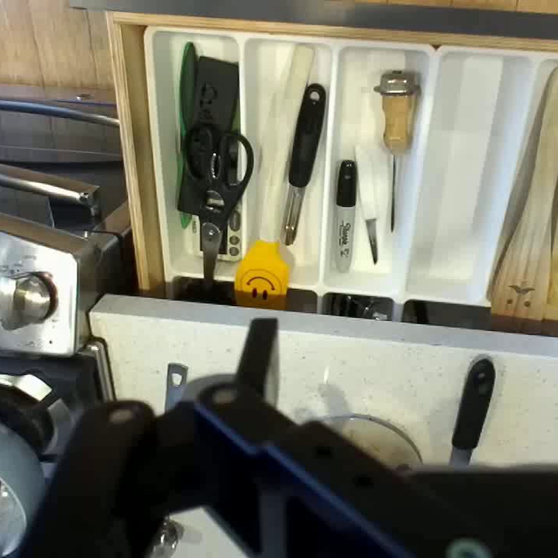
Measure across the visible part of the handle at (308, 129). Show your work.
Physical size ≈ 11.1 cm
Opposite edges: (297, 186), (317, 85)
Apparent size = √((317 − 297)² + (186 − 85)²) = 103 px
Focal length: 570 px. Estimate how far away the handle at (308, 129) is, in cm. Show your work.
Depth = focal length × physical size / apparent size = 570 × 11.1 / 103 = 61.4 cm
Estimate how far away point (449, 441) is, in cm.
61.8
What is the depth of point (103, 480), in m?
0.090
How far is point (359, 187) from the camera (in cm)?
65.4
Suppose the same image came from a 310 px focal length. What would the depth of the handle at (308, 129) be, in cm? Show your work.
Depth = focal length × physical size / apparent size = 310 × 11.1 / 103 = 33.4 cm
